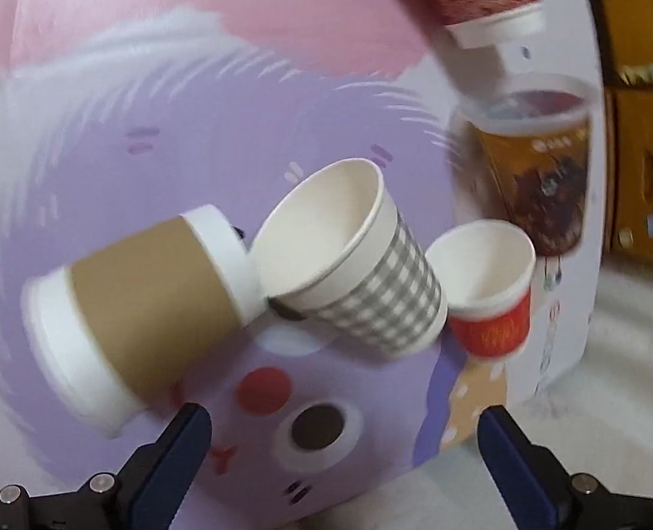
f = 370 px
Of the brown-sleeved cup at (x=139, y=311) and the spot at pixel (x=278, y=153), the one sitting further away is the spot at pixel (x=278, y=153).
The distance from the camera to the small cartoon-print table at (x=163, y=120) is 6.4 inches.
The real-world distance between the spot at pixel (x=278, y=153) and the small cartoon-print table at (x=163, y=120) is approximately 2.6 inches.
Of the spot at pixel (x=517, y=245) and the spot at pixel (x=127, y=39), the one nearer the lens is the spot at pixel (x=127, y=39).
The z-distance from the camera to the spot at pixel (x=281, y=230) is 7.5 inches.
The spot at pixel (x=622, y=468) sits 9.4 inches from the camera.
